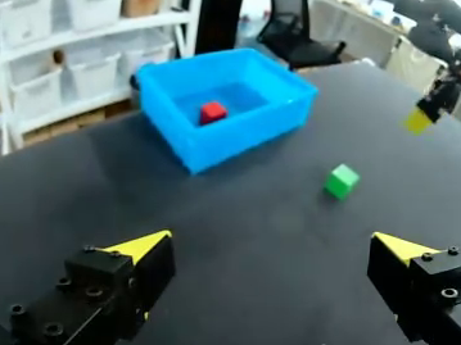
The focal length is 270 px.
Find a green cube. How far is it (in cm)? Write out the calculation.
Location: (339, 181)
Endpoints: (327, 195), (353, 169)
Apparent size = √((353 - 327)² + (195 - 169)²) = 37 px
Real size ≈ 4.9 cm
Depth = focal length × real size / apparent size = 270 × 4.9 / 37 = 35.8 cm
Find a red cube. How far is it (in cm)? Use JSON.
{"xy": [215, 113], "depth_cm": 37.8}
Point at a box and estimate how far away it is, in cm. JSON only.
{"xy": [185, 145], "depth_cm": 30.3}
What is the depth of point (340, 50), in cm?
172.0
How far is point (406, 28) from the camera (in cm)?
217.5
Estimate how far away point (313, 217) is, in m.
0.316
